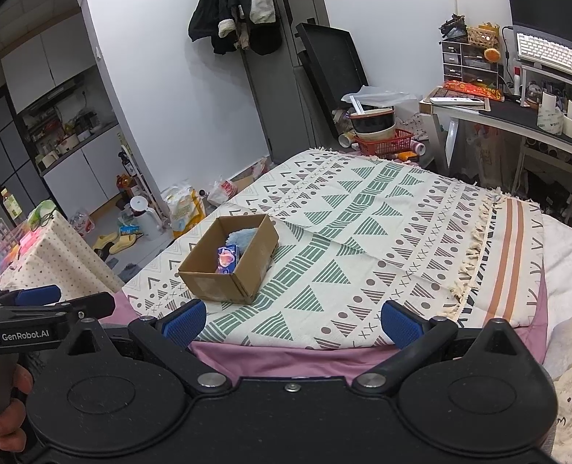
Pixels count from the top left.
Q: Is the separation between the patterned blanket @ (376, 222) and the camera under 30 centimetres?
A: no
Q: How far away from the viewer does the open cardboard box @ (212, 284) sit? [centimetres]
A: 53.7 centimetres
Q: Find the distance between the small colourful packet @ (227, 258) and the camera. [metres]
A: 0.593 metres
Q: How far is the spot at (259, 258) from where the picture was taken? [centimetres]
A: 58.5 centimetres
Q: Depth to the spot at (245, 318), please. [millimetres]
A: 511 millimetres
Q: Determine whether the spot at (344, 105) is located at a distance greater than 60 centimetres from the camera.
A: yes
